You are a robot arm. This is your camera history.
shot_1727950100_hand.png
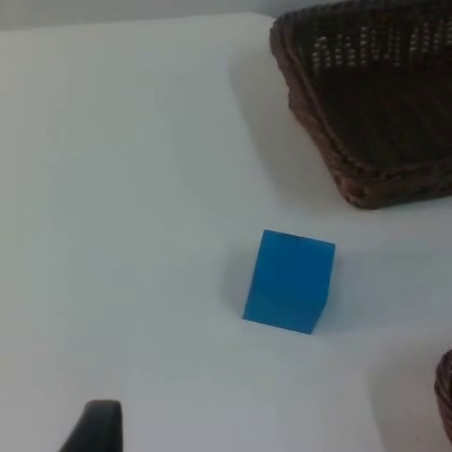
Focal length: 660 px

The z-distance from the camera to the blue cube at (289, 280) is 44cm.
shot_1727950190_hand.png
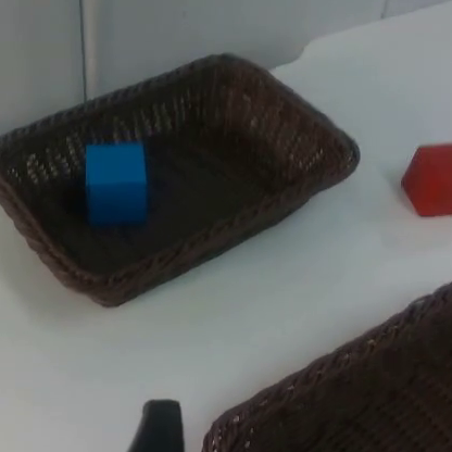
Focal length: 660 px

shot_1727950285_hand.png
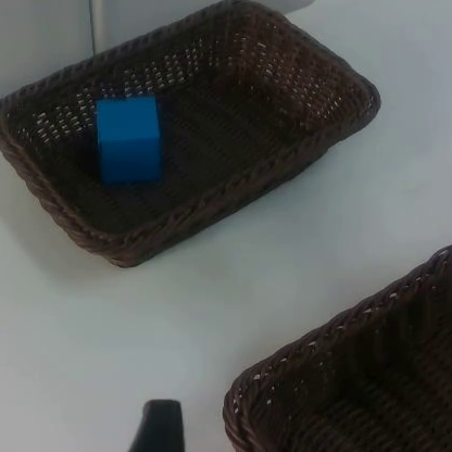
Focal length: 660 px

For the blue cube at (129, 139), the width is 5cm.
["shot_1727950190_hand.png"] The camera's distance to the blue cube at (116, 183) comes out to 54cm.
